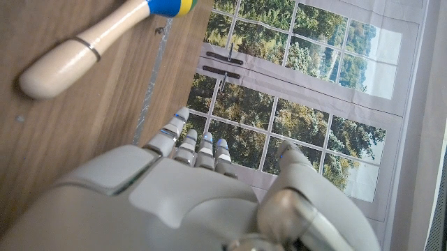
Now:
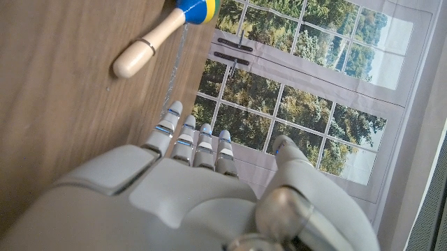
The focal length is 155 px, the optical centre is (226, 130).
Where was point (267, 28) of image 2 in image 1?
[257, 41]
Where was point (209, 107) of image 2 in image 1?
[198, 124]
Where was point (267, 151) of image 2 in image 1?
[264, 170]
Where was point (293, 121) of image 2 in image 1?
[289, 136]
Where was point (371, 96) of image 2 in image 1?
[368, 106]
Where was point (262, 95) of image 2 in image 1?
[256, 109]
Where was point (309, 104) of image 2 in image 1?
[304, 117]
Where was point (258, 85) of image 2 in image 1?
[250, 99]
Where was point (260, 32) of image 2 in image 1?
[250, 45]
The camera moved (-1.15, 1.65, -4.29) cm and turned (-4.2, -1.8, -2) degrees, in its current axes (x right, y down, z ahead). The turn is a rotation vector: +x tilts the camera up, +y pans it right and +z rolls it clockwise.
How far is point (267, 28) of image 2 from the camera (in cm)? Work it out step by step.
In image 1: (257, 41)
Lens distortion: small, but non-square pixels can throw off triangulation
Estimated depth ≈ 54.0 cm
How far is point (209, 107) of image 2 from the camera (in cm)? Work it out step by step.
In image 1: (198, 124)
Lens distortion: small
Without the rotation = (198, 124) rotated by (4.2, 1.8, 2) degrees = (203, 112)
Disparity in x = 203 − 209 = -6 px, too small to triangulate
Estimated depth ≈ 53.4 cm
